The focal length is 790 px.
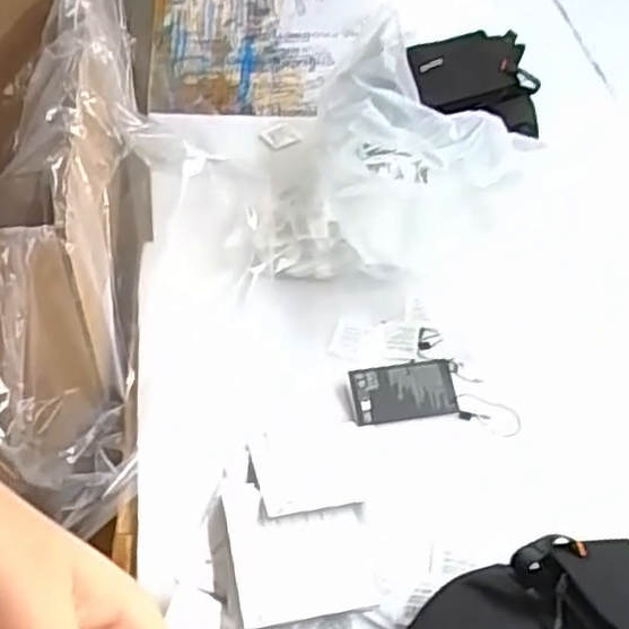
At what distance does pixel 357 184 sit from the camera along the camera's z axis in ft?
2.434

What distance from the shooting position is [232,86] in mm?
1062

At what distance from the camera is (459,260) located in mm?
776

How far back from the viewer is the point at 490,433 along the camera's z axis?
68.2 cm

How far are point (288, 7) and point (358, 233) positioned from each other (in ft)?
2.093

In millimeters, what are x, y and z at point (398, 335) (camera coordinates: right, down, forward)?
(79, 20, 754)

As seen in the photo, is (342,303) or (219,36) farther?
(219,36)

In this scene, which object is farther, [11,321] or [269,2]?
[269,2]

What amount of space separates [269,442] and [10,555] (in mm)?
452

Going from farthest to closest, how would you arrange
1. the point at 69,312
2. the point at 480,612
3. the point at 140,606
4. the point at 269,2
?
the point at 269,2 → the point at 69,312 → the point at 480,612 → the point at 140,606

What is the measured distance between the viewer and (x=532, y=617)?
54.5cm

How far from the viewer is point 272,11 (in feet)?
4.112

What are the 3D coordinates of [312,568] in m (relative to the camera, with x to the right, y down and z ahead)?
(-0.002, 0.179, 0.559)

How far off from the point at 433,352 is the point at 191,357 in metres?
0.228

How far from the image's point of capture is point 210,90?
1061mm

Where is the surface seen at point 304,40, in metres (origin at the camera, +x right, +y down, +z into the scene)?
(-0.016, -0.418, 1.191)

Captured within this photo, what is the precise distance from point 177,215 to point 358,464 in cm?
33.4

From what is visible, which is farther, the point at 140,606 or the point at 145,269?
the point at 145,269

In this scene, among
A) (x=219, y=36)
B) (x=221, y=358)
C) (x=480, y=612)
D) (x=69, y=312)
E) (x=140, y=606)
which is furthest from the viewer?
(x=219, y=36)

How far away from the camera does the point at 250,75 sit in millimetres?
1089

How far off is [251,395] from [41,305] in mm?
199

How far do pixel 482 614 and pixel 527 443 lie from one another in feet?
0.591

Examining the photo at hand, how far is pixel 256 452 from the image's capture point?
25.76 inches
